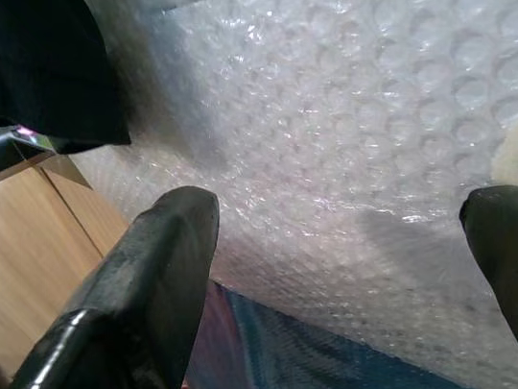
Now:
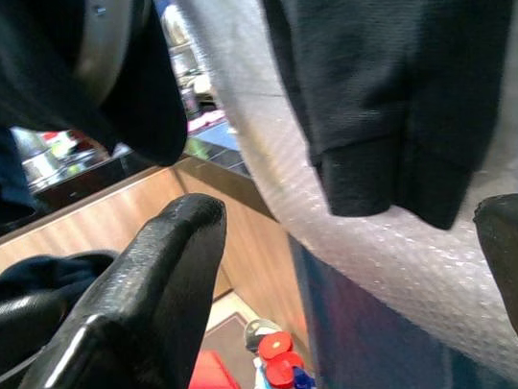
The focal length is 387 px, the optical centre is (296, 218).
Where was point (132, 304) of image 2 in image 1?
on the gripper
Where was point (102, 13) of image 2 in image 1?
out of view
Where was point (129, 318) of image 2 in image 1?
on the gripper
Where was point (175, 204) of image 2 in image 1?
on the gripper
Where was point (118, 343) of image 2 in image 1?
on the gripper
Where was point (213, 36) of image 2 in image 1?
out of view
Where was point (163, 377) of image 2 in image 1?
on the gripper
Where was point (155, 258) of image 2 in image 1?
on the gripper
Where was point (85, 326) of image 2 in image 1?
on the gripper
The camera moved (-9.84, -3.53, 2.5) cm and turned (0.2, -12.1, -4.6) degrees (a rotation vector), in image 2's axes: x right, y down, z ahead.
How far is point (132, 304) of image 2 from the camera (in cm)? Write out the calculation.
In image 1: it moves with the camera, so can't triangulate
Estimated depth ≈ 5.7 cm
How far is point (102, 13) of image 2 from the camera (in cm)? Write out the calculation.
In image 1: out of view, so can't triangulate
Estimated depth ≈ 33.2 cm
